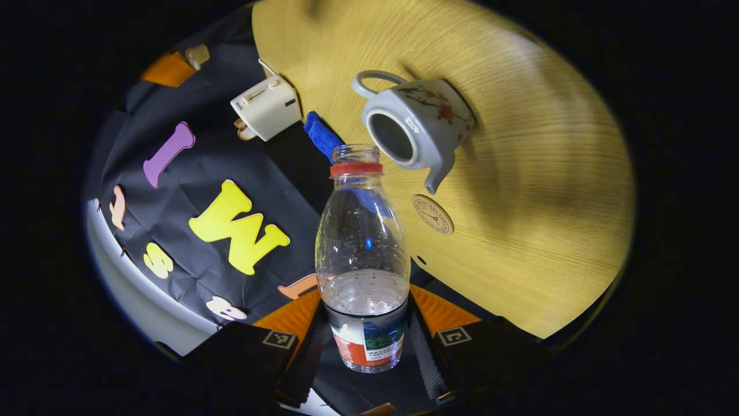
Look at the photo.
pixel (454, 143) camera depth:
4.9 in
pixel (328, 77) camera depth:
10.2 in
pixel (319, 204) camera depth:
23.9 in
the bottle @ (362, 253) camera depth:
3.5 in
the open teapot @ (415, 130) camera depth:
4.6 in
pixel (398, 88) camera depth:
4.1 in
